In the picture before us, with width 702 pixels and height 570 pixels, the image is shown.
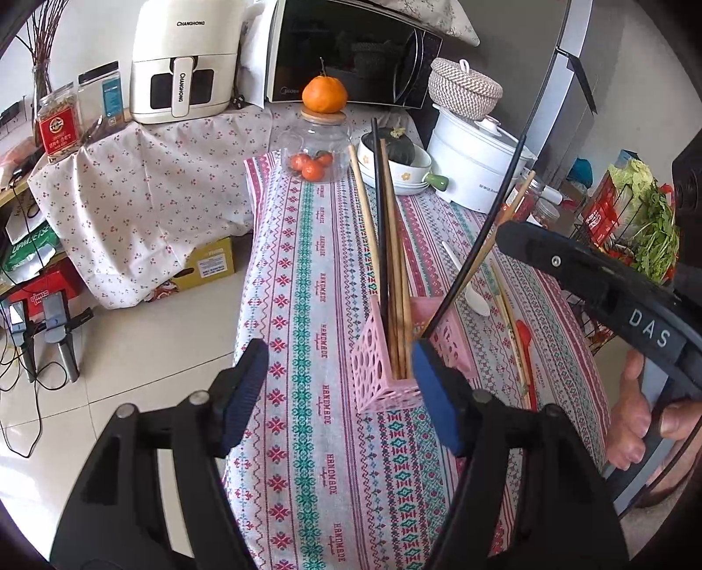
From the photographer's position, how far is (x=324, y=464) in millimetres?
197

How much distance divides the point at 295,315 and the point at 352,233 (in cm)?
16.3

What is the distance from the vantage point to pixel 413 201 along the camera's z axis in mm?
503

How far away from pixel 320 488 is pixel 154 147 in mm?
600

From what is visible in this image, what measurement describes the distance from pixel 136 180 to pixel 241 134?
0.803 ft

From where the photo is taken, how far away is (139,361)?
18.80 inches

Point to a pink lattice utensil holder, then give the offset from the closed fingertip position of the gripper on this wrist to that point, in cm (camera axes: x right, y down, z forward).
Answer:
[386, 372], offset (3.1, 2.9, 3.8)

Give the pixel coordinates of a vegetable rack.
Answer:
[635, 227]

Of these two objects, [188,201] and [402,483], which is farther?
[188,201]

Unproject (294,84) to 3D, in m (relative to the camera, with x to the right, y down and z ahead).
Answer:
(-0.088, -0.376, 0.428)

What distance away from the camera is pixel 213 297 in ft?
2.085

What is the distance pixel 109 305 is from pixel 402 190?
736 millimetres

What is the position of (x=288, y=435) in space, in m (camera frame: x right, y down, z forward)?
(-0.046, 0.144, 0.209)

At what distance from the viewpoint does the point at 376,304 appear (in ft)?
0.669

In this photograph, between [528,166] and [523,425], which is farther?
[528,166]

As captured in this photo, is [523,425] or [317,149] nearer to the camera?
[523,425]

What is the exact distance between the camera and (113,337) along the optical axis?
485 mm

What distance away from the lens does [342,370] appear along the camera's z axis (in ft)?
0.867

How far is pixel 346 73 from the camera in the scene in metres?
0.470
